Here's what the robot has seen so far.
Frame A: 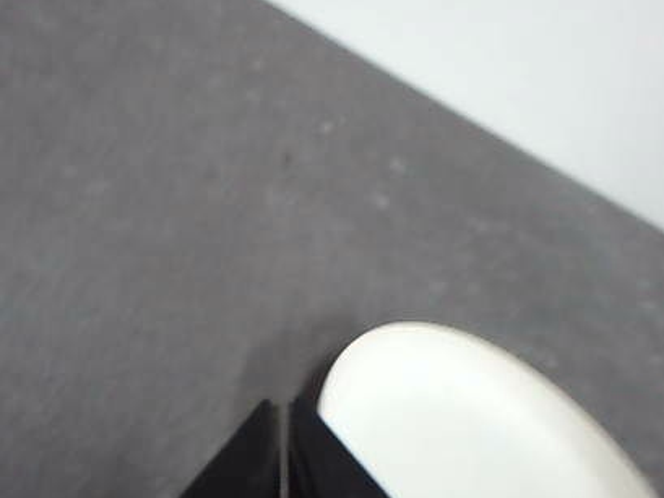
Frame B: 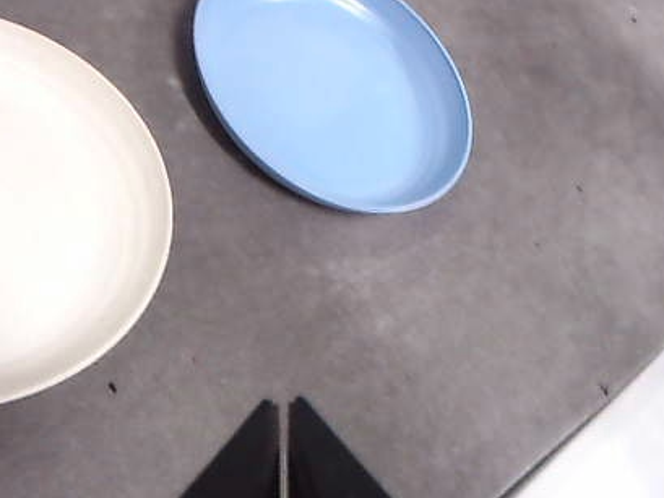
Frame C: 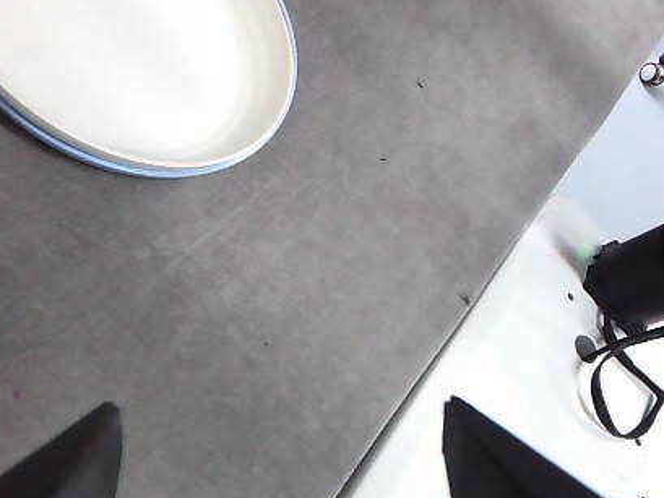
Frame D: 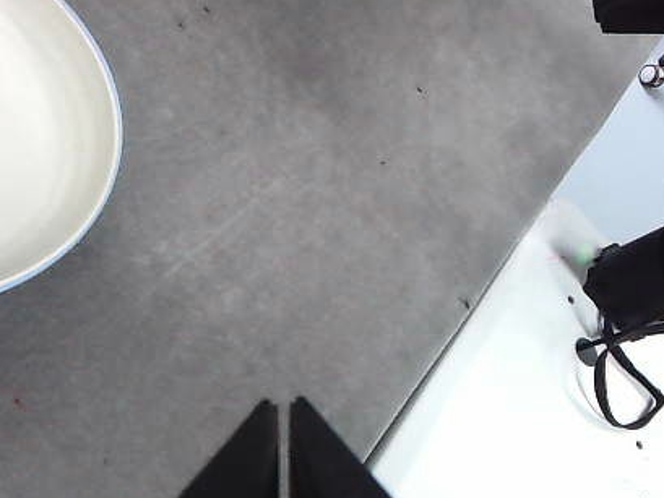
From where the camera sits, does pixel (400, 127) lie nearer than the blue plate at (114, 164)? No
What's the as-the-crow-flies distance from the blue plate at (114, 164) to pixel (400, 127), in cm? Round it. 25 centimeters
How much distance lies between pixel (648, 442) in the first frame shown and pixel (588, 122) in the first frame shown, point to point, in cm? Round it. 40 centimeters
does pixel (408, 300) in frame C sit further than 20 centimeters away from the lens Yes
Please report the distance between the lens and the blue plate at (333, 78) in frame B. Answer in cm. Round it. 50 centimeters
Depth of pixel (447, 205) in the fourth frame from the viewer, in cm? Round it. 51 centimeters
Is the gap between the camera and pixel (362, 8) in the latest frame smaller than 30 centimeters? No
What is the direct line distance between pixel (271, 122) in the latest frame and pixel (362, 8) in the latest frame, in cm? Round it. 14 centimeters
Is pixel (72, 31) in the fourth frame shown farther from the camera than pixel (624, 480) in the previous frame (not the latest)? No
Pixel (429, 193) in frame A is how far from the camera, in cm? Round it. 58 centimeters
